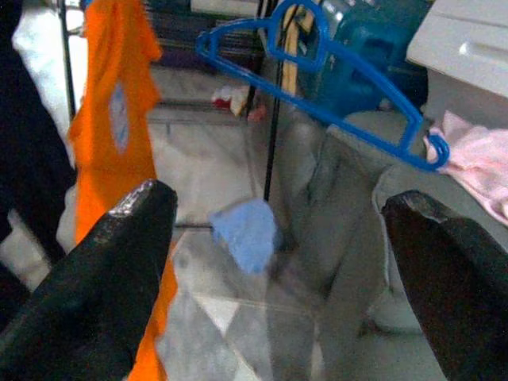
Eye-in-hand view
1. How far is the blue cloth at (248,228) from me, looking through this camera? [meters]
1.03 m.
2. I'm wondering whether the blue cloth at (248,228) is less wide than 0.07 m. Answer yes or no.
No.
